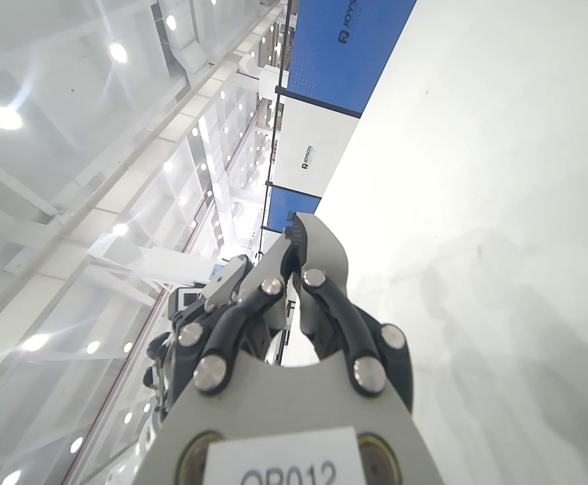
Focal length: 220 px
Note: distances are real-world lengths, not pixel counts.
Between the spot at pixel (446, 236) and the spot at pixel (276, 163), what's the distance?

290.1 cm

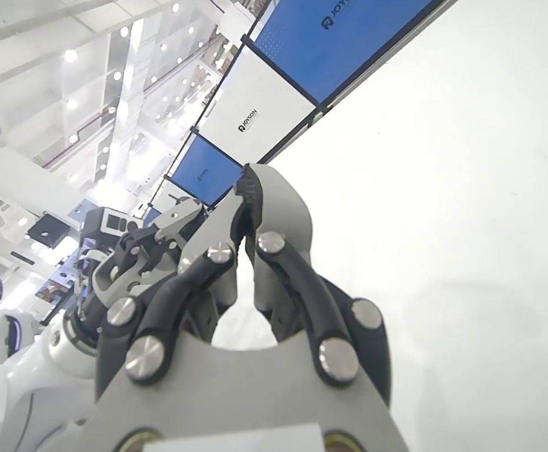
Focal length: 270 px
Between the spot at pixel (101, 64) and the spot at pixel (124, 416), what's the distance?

656.1 cm

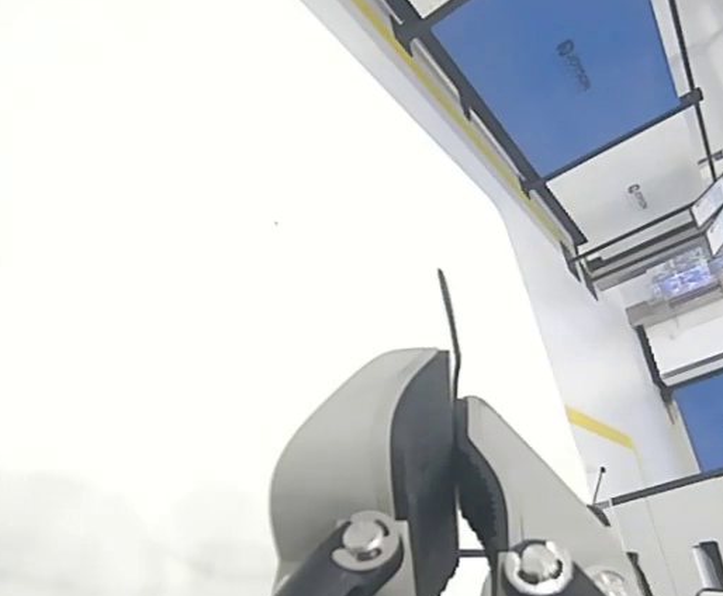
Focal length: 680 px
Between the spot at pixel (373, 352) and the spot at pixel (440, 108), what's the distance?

270.0 cm

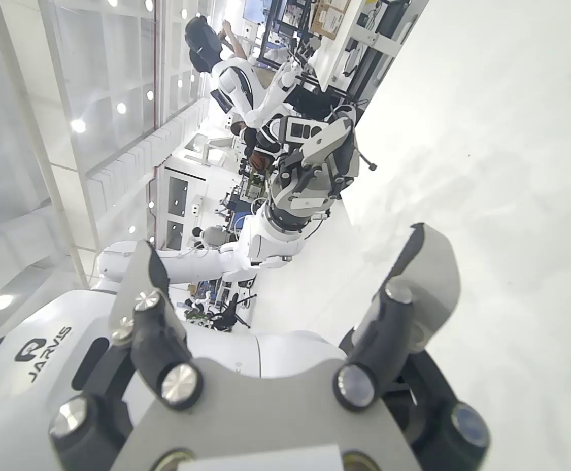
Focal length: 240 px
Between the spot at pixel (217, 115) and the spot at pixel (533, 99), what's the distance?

685.1 cm

